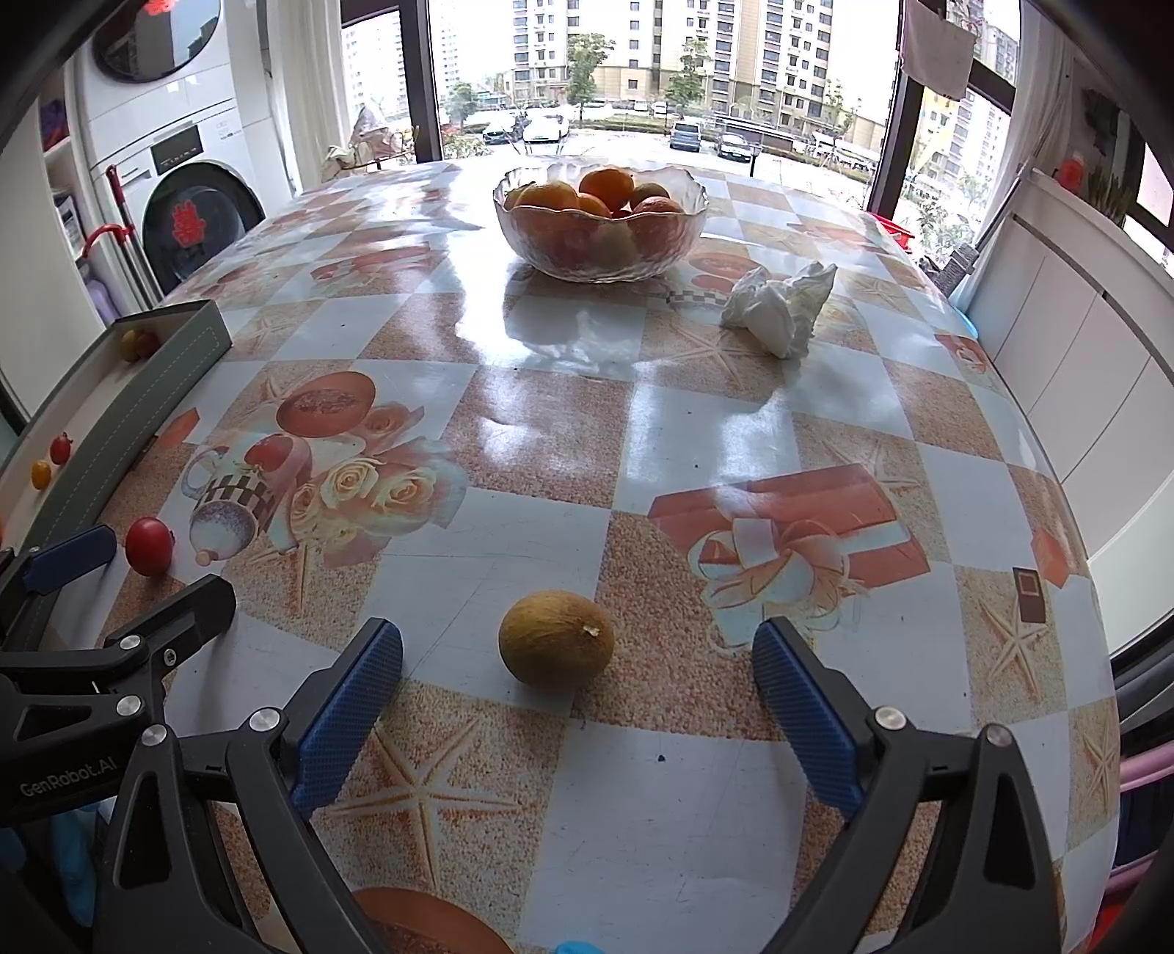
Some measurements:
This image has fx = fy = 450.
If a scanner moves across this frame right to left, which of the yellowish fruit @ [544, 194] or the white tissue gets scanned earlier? the white tissue
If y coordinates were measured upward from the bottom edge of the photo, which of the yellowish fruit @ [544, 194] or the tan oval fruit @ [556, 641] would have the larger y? the yellowish fruit
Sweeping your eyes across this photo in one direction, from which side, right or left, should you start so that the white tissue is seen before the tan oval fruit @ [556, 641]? right
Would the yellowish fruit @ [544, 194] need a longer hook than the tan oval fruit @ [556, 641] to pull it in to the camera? yes
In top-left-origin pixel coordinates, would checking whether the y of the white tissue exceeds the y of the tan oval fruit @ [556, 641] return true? no
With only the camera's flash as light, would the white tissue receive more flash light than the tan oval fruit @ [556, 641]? no
